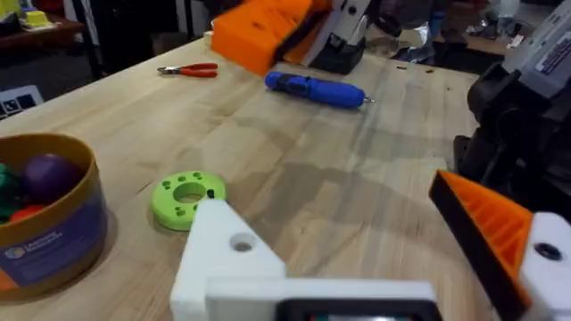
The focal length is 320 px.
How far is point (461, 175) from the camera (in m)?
0.47
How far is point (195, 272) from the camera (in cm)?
13.7
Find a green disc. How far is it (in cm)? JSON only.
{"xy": [191, 186], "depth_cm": 40.3}
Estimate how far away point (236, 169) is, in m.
0.46
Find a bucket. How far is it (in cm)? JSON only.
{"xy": [52, 242], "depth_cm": 26.5}
